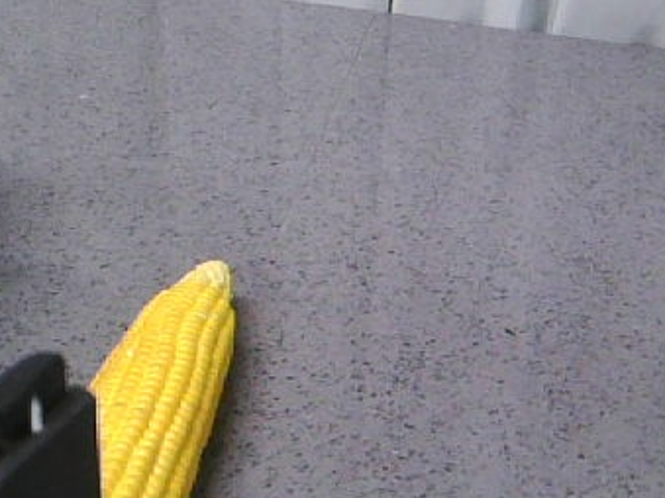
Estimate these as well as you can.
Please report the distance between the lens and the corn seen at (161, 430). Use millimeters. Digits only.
347
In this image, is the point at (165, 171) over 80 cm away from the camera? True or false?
false
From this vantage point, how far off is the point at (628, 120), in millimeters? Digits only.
634
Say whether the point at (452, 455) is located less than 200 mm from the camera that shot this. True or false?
false
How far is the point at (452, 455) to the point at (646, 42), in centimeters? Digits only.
45.6
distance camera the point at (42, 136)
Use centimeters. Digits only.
58.1
